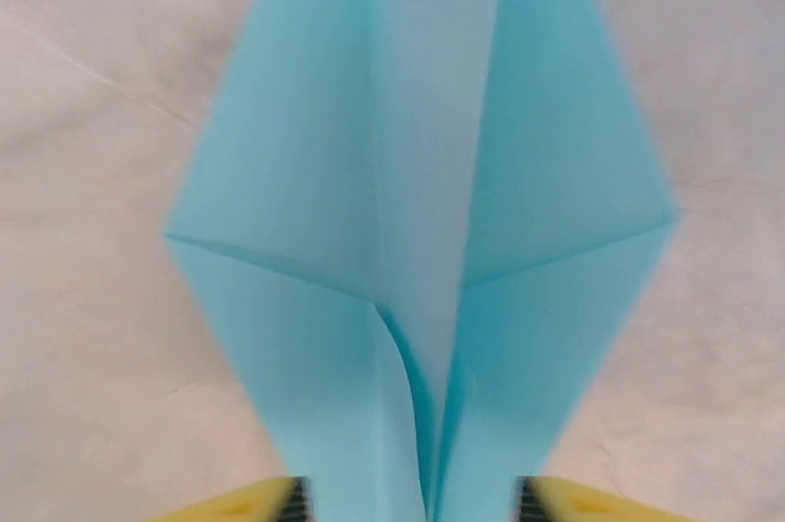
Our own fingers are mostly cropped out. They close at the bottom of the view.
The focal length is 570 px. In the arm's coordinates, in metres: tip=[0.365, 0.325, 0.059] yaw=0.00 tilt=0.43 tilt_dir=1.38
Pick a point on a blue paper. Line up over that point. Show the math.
Blue paper: at (425, 212)
Spot straight below the gripper: (398, 442)
Gap right in the image ≈ 0.007 m
Gap up in the image ≈ 0.052 m
Image right, in the arm's axes = (cos(yaw), sin(yaw)) = (cos(0.00), sin(0.00)) = (1.000, 0.000)
Image up, in the arm's axes = (-sin(yaw), cos(yaw)) = (0.000, 1.000)
Move = gap right × image right + gap up × image up = 0.007 × (1.000, 0.000) + 0.052 × (0.000, 1.000) = (0.007, 0.052) m
Goal = tip + move = (0.365, 0.325) + (0.007, 0.052) = (0.372, 0.377) m
Length of the move = √(0.007² + 0.052²) = 0.052 m
Lined up before moving (within 0.02 m)? 0.052 ≥ 0.02, so no
